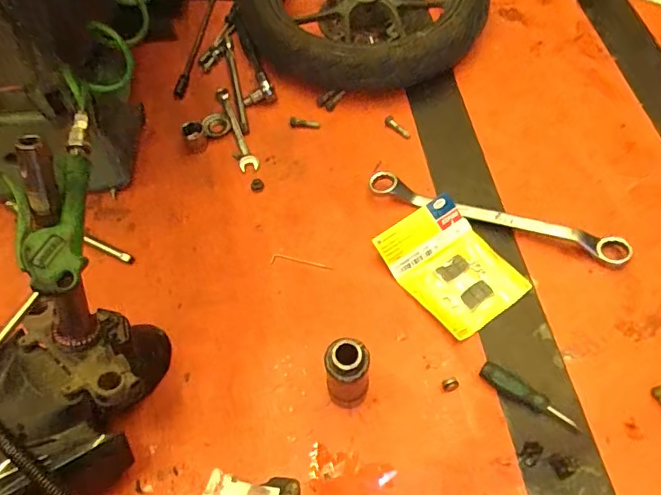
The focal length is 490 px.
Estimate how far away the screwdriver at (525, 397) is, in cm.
63.2
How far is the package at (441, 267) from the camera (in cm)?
73.4
